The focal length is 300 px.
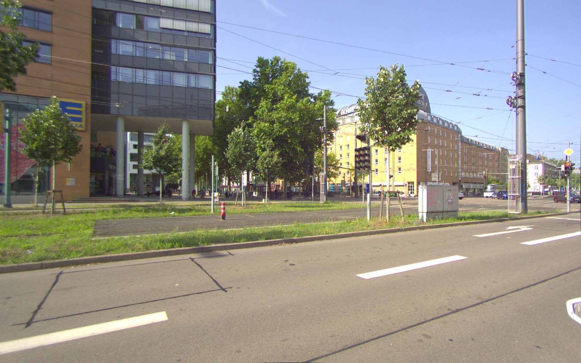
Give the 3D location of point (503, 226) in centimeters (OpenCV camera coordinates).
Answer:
(767, 149, 1084)

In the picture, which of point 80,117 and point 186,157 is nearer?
point 80,117

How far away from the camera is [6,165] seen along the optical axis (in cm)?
2389

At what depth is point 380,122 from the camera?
37.3 feet

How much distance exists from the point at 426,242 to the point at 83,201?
3397 centimetres

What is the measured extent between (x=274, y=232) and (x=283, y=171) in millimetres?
35970

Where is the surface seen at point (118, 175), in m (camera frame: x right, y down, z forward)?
(-20.96, -0.90, 35.74)

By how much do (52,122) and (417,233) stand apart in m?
18.3

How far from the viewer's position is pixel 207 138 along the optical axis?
5809 cm

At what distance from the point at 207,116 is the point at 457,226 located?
3337 cm

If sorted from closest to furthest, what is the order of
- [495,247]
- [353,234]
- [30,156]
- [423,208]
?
[495,247]
[353,234]
[423,208]
[30,156]

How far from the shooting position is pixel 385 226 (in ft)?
31.2

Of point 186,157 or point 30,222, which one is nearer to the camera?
point 30,222

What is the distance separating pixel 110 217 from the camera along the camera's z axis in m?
15.0

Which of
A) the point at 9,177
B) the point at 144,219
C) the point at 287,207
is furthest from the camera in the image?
the point at 9,177

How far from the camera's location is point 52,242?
7.83 m

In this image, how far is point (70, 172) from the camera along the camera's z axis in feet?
102

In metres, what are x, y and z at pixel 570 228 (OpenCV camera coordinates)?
(9.78, 1.51, 10.47)

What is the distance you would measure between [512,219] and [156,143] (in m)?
28.3

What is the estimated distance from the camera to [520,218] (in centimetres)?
1327

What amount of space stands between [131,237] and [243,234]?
309 centimetres

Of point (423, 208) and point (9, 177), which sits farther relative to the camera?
point (9, 177)

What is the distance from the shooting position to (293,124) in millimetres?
40675
